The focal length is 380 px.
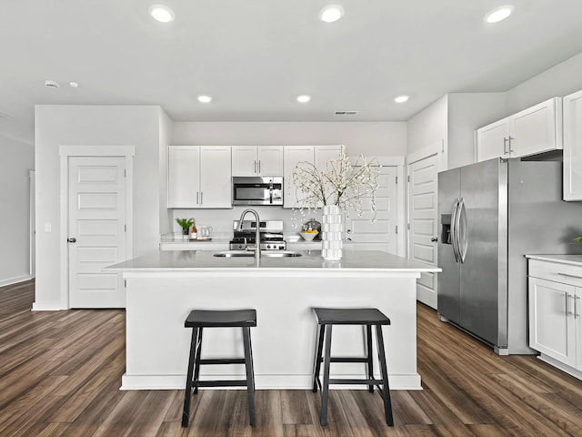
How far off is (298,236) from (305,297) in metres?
2.94

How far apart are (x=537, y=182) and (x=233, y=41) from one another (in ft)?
9.29

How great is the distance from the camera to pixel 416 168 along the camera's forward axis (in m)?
5.38

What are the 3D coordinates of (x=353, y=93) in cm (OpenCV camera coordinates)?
(72, -145, 439)

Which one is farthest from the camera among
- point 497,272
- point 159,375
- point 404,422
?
point 497,272

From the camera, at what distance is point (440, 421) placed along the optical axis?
85.0 inches

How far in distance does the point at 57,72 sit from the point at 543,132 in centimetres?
460

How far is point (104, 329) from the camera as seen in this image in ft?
13.1

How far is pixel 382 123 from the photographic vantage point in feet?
18.7

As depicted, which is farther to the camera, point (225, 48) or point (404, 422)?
point (225, 48)

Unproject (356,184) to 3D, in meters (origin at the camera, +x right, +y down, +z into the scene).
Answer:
(0.49, -0.25, 2.80)

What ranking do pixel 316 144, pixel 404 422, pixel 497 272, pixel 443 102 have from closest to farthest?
pixel 404 422 → pixel 497 272 → pixel 443 102 → pixel 316 144

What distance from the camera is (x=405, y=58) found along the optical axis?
3459mm

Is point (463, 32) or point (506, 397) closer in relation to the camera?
point (506, 397)

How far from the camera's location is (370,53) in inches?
132

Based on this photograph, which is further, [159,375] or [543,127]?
[543,127]

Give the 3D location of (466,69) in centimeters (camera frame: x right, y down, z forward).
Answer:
(172, -146, 371)

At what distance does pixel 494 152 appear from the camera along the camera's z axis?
13.2 feet

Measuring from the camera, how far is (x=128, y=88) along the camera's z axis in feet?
13.7

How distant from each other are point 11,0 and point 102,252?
9.95 ft

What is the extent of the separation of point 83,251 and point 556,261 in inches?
200

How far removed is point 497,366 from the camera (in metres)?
2.99

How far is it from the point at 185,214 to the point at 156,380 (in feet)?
10.8
